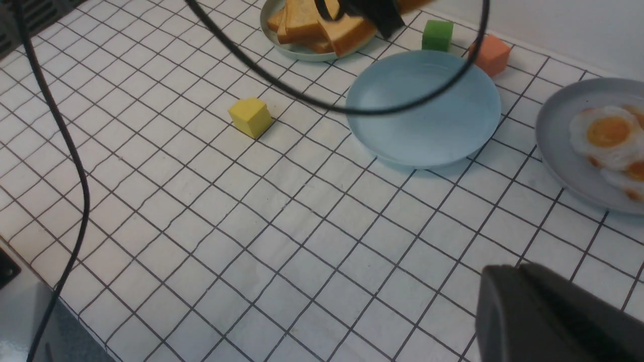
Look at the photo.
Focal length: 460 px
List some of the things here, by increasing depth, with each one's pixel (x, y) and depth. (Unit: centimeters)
1. fried egg: [611, 138]; 50.3 cm
2. gray plate: [575, 172]; 50.7 cm
3. light blue plate: [448, 128]; 55.9 cm
4. yellow block: [251, 116]; 56.3 cm
5. orange block: [493, 58]; 57.2 cm
6. green block: [437, 35]; 60.5 cm
7. bread slice: [273, 23]; 68.0 cm

